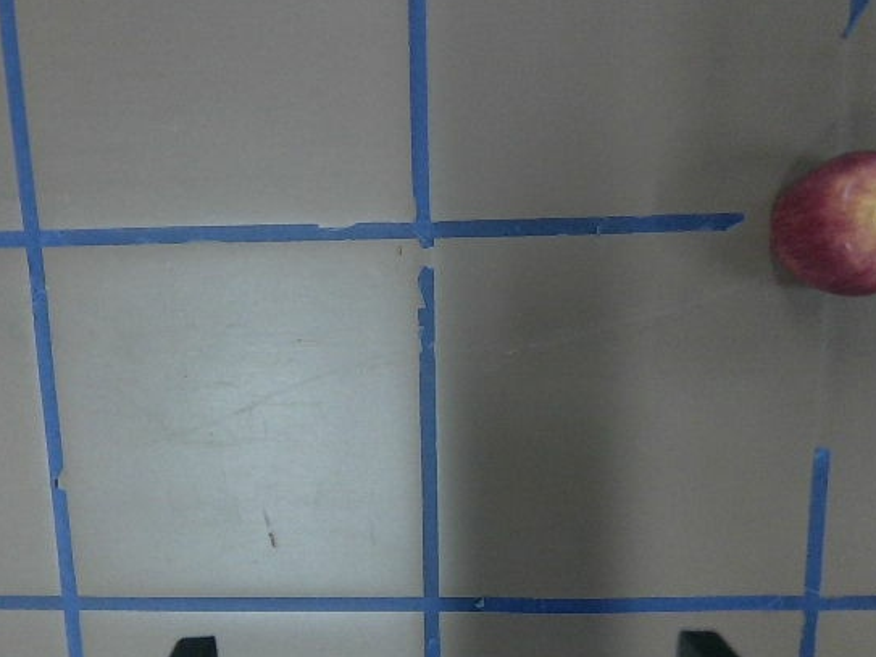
(1) If the end effector should aim straight at the maroon apple at (834, 217), what in-plane move is needed?
A. 22.0 centimetres to the left, then 11.8 centimetres up
B. 22.0 centimetres to the right, then 11.8 centimetres up
C. 22.0 centimetres to the right, then 11.8 centimetres down
D. 22.0 centimetres to the left, then 11.8 centimetres down
Solution: B. 22.0 centimetres to the right, then 11.8 centimetres up
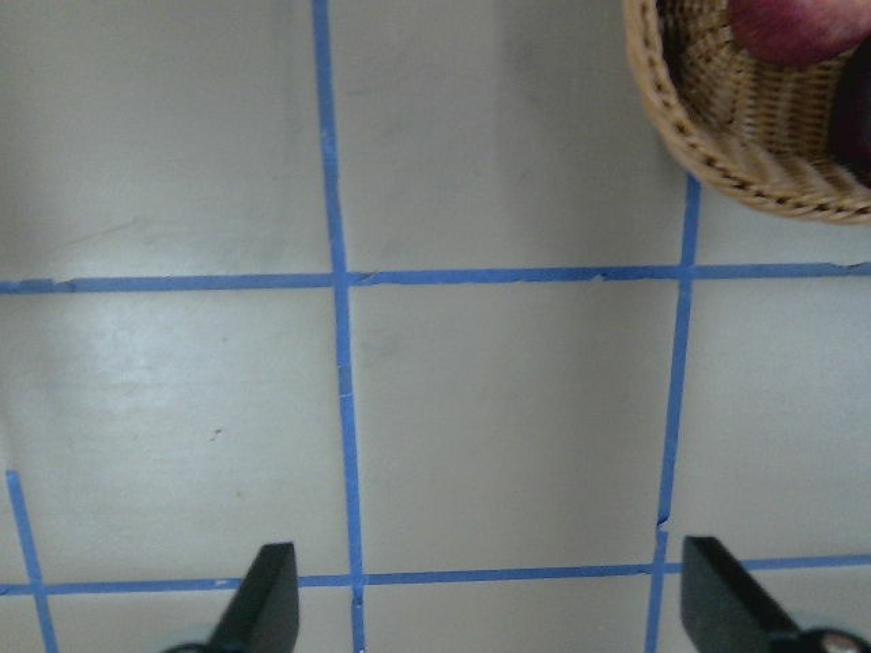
(2) If the end effector should aim straight at the maroon apple at (787, 33), what in-plane move is needed?
A. 19.3 centimetres to the right, then 21.1 centimetres down
B. 19.3 centimetres to the left, then 21.1 centimetres down
C. 19.3 centimetres to the left, then 21.1 centimetres up
D. 19.3 centimetres to the right, then 21.1 centimetres up
Solution: D. 19.3 centimetres to the right, then 21.1 centimetres up
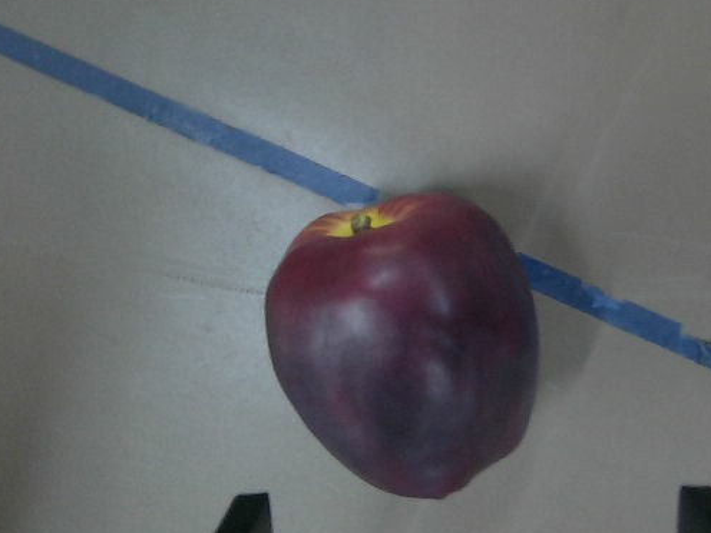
(3) If the end effector should aim straight at the dark apple at (400, 318), what in-plane move is needed?
A. 1.7 centimetres to the left, then 4.6 centimetres up
B. 1.7 centimetres to the left, then 4.6 centimetres down
Solution: A. 1.7 centimetres to the left, then 4.6 centimetres up
